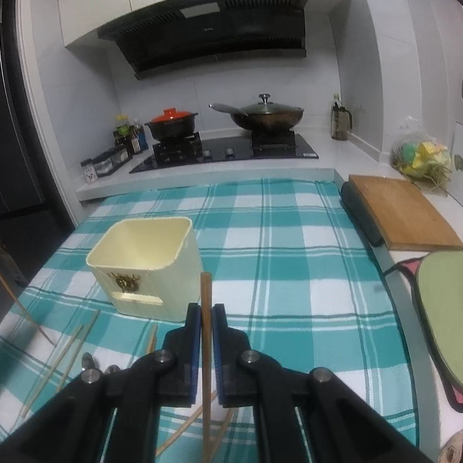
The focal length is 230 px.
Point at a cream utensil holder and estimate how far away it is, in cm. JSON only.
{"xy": [142, 282], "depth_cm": 32.2}
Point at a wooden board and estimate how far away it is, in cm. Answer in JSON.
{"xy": [387, 196], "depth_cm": 41.7}
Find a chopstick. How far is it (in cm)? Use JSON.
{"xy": [83, 339], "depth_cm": 36.5}
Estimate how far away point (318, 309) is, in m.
0.336
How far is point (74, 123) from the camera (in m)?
0.839
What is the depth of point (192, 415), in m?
0.243
